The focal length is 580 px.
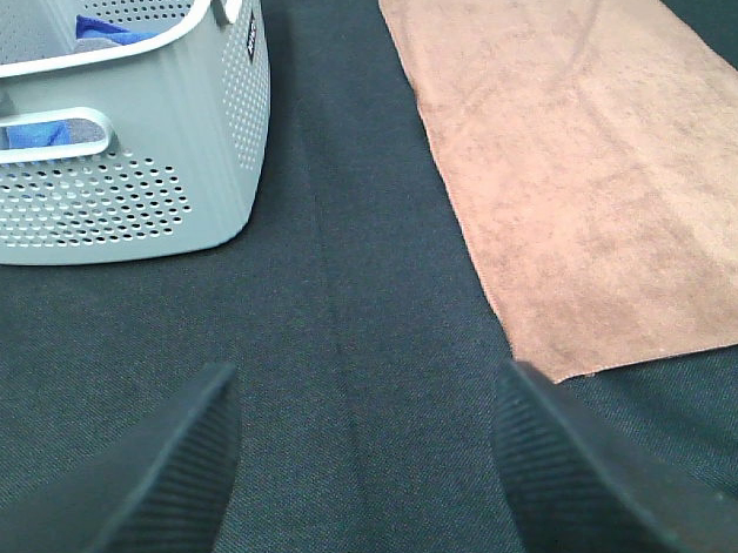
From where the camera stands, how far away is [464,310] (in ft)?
1.395

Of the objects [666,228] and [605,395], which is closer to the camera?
[605,395]

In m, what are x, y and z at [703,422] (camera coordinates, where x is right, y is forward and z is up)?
(0.205, 0.365, -0.089)

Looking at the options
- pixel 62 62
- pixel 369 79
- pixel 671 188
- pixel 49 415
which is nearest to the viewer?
pixel 62 62

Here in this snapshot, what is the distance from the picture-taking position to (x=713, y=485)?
342mm

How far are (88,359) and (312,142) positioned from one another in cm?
27.2

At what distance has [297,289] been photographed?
1.460 ft

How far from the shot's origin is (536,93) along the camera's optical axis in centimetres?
57.6

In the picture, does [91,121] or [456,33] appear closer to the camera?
[91,121]

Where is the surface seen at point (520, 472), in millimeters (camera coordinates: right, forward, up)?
(28, 110, -36)

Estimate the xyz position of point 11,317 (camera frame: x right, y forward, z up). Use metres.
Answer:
(-0.271, 0.443, -0.031)

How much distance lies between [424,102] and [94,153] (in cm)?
32.7

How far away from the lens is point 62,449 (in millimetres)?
378

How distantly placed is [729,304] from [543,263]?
0.417 ft

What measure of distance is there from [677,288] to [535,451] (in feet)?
1.244

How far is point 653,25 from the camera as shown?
2.095 ft

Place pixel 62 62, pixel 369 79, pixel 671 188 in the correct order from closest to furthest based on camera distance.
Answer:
pixel 62 62 < pixel 671 188 < pixel 369 79

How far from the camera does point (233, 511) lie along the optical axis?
34.9cm

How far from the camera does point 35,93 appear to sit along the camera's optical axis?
0.333 meters

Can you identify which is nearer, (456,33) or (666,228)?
(666,228)

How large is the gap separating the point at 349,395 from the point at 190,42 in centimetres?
24.4

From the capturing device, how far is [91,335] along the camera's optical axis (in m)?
0.429

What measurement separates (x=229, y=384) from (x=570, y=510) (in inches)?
2.61
